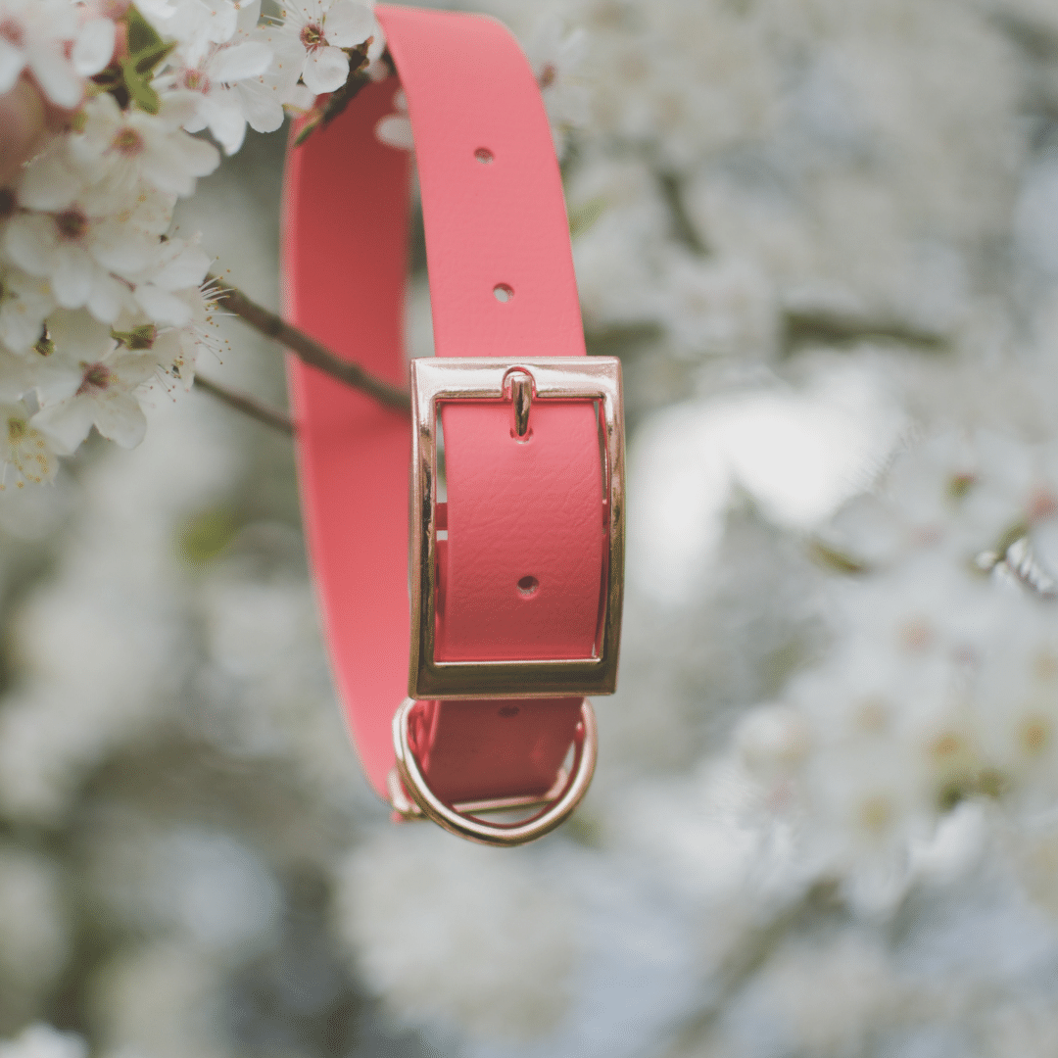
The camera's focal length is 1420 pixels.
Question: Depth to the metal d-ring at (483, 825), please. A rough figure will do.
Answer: 0.24m

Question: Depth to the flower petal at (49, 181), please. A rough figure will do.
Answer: 0.20m

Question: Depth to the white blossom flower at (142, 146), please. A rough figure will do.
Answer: 0.20m

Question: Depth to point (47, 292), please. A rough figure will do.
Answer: 0.20m

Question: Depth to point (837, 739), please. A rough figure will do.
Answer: 0.34m

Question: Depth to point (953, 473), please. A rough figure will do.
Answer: 0.33m

